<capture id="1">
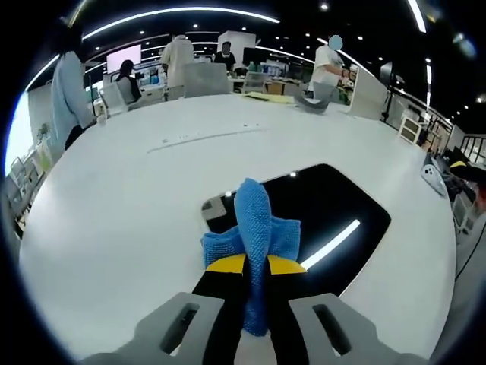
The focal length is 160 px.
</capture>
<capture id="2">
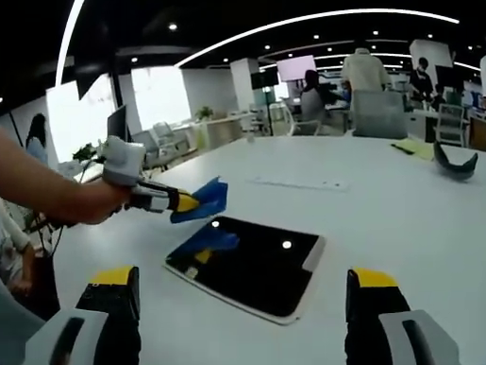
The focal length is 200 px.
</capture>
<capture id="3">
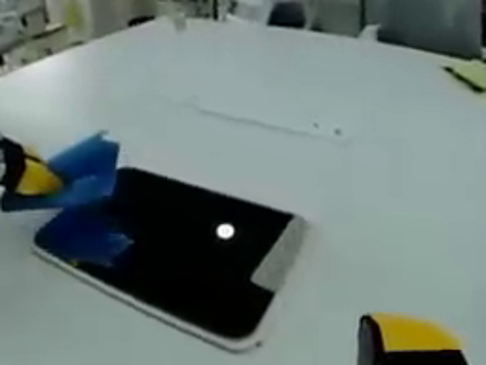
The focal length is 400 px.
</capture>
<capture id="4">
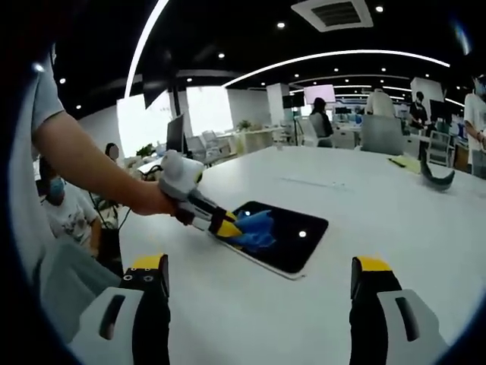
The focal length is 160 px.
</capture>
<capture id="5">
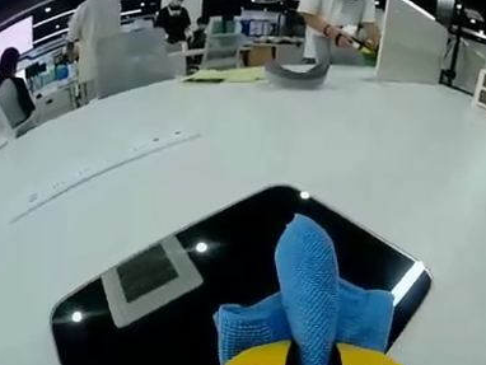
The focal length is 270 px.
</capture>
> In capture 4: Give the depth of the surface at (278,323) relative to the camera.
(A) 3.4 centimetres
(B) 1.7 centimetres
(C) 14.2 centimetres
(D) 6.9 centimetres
C
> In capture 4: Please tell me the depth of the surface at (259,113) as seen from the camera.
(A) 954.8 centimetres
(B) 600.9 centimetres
B
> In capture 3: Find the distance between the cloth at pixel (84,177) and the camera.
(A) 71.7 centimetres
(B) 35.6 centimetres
B
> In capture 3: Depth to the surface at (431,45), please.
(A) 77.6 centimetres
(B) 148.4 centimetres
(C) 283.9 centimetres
B
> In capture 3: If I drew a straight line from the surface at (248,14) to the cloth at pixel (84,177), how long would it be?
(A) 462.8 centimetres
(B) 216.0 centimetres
B
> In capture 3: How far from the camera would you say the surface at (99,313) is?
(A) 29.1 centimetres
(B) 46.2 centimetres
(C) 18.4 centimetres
A
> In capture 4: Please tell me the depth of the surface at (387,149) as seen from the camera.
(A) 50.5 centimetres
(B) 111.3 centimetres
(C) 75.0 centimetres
B
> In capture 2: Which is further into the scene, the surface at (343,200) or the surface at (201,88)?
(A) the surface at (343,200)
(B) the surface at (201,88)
B
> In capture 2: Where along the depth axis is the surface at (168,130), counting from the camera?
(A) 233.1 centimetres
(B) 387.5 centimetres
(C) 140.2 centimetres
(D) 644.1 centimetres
B
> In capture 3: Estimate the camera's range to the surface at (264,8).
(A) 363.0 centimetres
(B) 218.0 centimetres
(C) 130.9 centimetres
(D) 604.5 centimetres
B
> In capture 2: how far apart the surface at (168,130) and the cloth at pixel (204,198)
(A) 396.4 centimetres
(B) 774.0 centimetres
A
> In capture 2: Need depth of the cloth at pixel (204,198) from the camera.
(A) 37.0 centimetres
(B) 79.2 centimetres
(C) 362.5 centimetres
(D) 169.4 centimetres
A
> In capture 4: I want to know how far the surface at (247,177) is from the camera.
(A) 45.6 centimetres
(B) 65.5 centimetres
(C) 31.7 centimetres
B
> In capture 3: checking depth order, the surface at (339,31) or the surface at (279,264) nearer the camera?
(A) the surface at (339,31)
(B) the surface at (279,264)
B
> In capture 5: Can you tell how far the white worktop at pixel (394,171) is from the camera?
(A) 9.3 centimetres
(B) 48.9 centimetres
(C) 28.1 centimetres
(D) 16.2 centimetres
C
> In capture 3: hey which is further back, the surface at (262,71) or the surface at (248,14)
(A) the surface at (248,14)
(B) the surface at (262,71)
A
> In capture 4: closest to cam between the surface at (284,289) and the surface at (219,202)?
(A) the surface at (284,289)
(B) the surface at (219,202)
A
